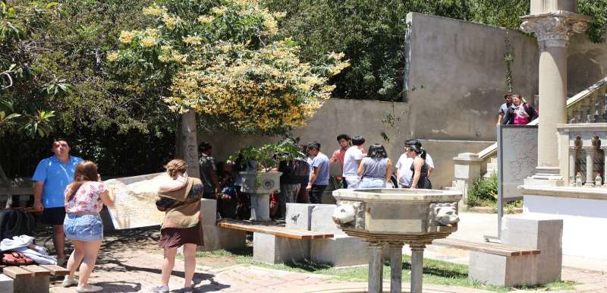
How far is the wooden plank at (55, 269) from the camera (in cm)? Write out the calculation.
Edge pixels: (38, 265), (69, 271)
True size ≈ 31.2 cm
Size in the image = √((69 - 38)² + (271 - 265)²) = 32 px
Focal length ≈ 650 px
Distance from the camera = focal length × true size / size in the image = 650 × 31.2 / 32 = 633.8 cm
